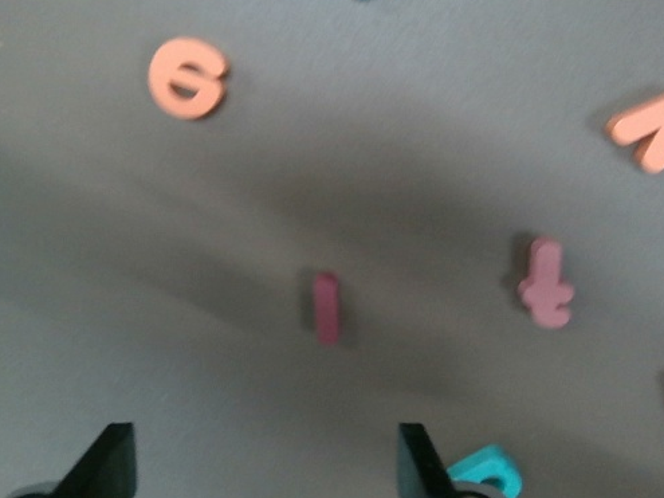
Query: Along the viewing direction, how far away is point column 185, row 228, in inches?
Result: Close to 7.7 inches.
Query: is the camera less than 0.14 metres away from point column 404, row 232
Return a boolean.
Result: false
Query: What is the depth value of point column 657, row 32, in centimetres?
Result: Around 16.7 centimetres.
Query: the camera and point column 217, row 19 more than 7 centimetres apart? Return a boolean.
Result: true
